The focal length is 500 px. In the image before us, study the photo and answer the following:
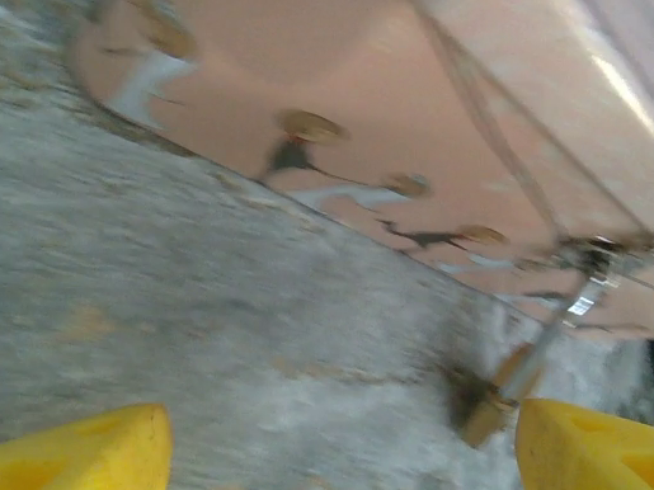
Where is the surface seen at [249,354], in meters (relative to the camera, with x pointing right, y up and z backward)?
(-0.019, -0.026, -0.120)

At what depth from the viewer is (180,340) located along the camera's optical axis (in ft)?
0.36

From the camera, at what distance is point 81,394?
0.10 meters

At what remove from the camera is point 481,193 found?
0.11 meters

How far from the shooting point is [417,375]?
157 millimetres

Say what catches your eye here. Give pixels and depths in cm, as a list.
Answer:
- blurred padlock [493,400]: 14.8 cm

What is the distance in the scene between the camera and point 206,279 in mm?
115

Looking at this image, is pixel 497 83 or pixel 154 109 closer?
pixel 497 83

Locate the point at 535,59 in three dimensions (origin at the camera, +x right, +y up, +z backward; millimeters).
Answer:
(29, 26, -68)

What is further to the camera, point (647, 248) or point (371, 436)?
point (371, 436)

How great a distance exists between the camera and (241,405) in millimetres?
116

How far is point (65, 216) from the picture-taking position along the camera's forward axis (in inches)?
3.85

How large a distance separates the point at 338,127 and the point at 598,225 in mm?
64

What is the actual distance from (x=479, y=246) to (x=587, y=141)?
0.197 feet

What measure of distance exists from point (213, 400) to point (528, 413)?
0.07 meters

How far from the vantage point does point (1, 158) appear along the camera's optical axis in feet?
0.30

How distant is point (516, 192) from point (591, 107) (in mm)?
32
